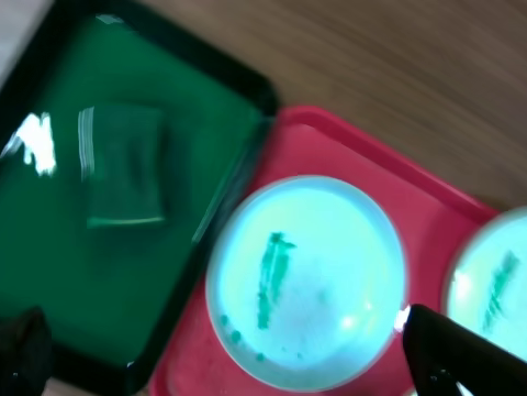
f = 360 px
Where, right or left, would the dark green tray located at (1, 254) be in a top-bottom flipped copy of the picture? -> left
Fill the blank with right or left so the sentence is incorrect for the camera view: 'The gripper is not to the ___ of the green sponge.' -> right
